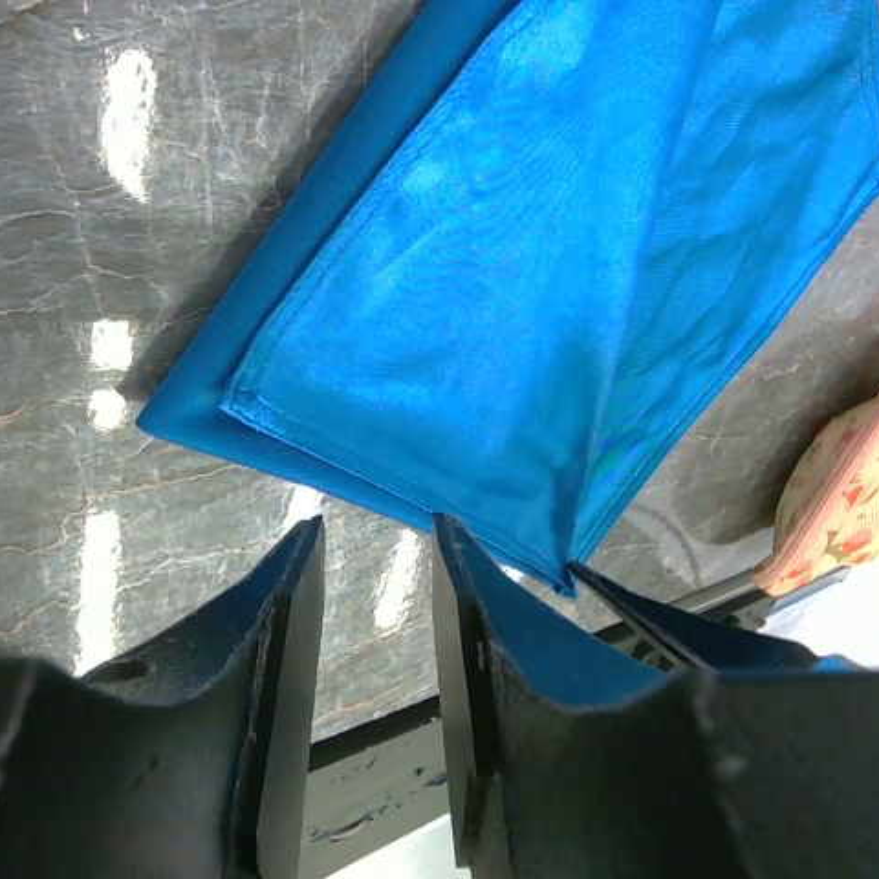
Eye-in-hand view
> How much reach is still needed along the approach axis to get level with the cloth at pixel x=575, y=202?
0.109 m
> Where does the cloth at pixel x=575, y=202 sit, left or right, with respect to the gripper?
right
